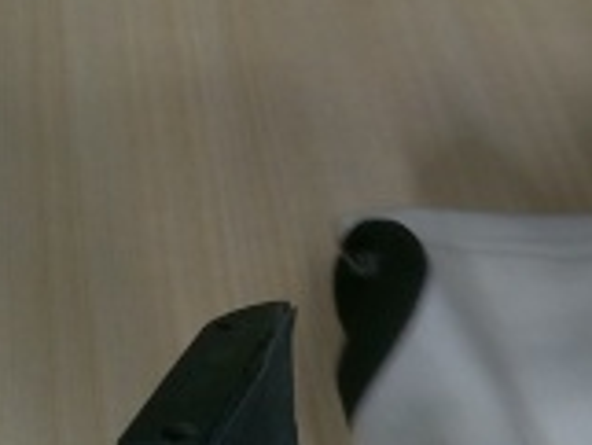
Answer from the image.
distance from camera to the point at (42, 156)?
Answer:
19.9 cm
The point at (42, 156) to the point at (310, 152), how far?
Answer:
6.2 cm
How far would I have to move to get from the point at (27, 365) to the point at (193, 406) in a straight line?
Answer:
10.6 cm
Please report the distance between the lens and the point at (104, 1).
Answer:
22.5 cm
If you measured straight from the point at (104, 1) to the point at (56, 384) with a ruler, what would you get?
Answer:
10.6 cm
Determine whether the point at (56, 384) is located at a distance greater than 10 cm from the camera. (yes/no)
Answer:
Yes
